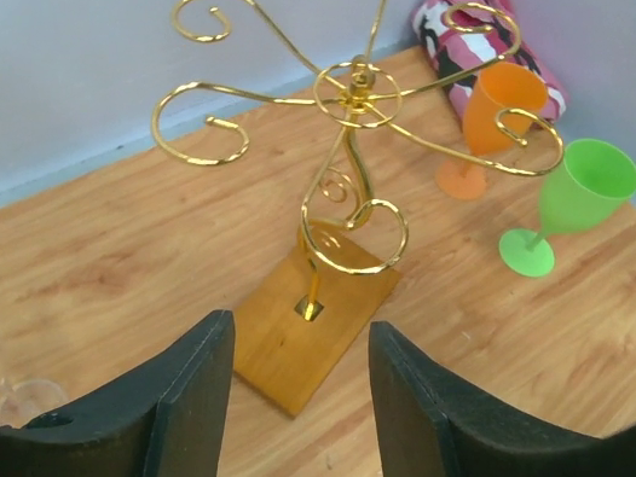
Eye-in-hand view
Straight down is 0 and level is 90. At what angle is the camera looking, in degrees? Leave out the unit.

35

